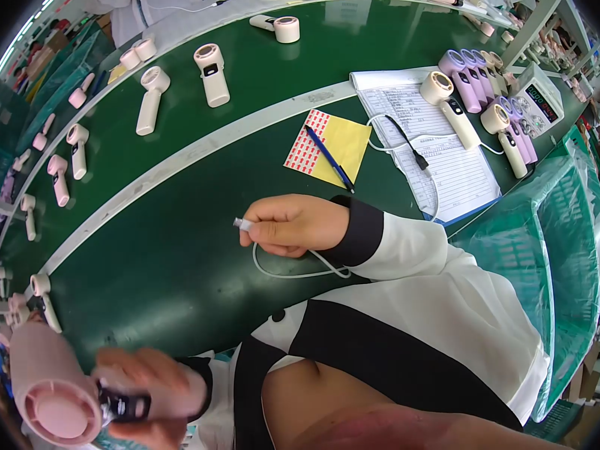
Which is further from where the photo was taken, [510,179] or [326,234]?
[510,179]

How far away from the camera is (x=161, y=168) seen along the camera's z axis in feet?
1.15

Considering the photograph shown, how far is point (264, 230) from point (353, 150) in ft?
0.71

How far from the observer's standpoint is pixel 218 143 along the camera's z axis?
0.36 metres

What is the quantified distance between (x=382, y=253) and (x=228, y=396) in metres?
0.26

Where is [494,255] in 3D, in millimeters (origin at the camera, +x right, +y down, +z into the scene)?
(443, 68, 382)

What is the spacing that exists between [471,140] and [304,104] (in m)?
0.33

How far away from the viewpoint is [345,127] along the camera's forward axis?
354 millimetres

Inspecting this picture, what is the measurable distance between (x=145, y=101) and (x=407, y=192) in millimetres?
543

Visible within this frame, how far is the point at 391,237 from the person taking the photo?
0.789 ft

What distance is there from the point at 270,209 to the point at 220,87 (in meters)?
0.30

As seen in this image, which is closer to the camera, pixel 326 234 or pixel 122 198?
pixel 326 234

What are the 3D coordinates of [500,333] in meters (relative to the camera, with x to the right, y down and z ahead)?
(0.138, 0.074, 0.099)

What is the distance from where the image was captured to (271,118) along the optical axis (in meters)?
0.36

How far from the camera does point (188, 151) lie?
356 mm

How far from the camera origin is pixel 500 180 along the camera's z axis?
33.1 centimetres

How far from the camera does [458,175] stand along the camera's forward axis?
33.5cm

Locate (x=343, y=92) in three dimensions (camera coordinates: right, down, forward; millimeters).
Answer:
(80, -247, 373)

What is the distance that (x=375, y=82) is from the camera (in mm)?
365

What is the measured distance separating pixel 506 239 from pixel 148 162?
2.573 ft
